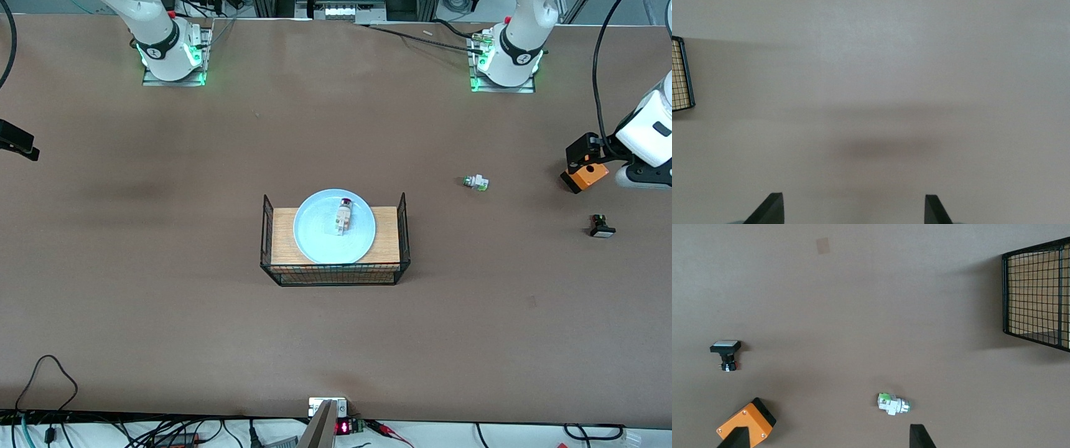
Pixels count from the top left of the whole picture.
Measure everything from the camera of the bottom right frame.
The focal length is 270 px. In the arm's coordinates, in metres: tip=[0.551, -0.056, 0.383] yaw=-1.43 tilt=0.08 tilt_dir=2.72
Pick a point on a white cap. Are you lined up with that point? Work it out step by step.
White cap: at (725, 351)
Spot straight below the gripper: (851, 330)
Offset right in the image ≈ -0.244 m
Offset up in the image ≈ -0.031 m
Image right, in the arm's axes = (cos(yaw), sin(yaw)) = (cos(-1.43), sin(-1.43)) = (0.140, -0.990)
Image up, in the arm's axes = (-sin(yaw), cos(yaw)) = (0.990, 0.140)
Move = offset right × image right + offset up × image up = -0.244 × (0.140, -0.990) + (-0.031) × (0.990, 0.140) = (-0.065, 0.237) m
Target = tip + move = (0.551, -0.056) + (-0.065, 0.237) = (0.486, 0.181) m
Length of the move = √((-0.065)² + 0.237²) = 0.246 m
Lined up (within 0.02 m)? 0.246 ≥ 0.02, so no
